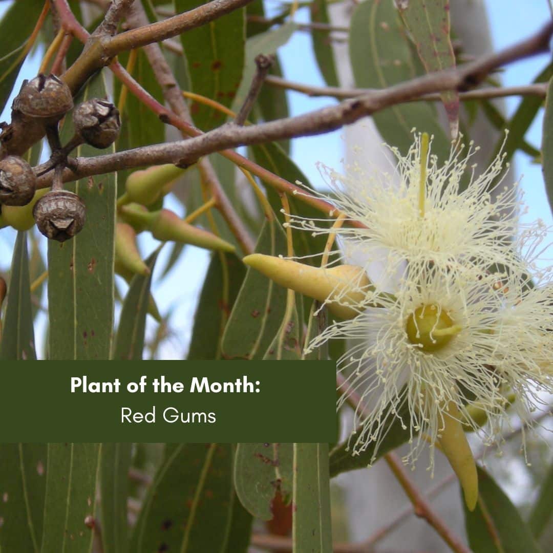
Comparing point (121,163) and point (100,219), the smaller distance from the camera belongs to point (121,163).
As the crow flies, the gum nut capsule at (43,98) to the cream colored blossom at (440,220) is 2 inches.
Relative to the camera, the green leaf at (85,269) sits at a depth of 6 inches.
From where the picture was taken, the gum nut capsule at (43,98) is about 5 inches away.
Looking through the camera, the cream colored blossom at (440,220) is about 6 inches away.
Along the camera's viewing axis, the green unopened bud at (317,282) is 5 inches out.
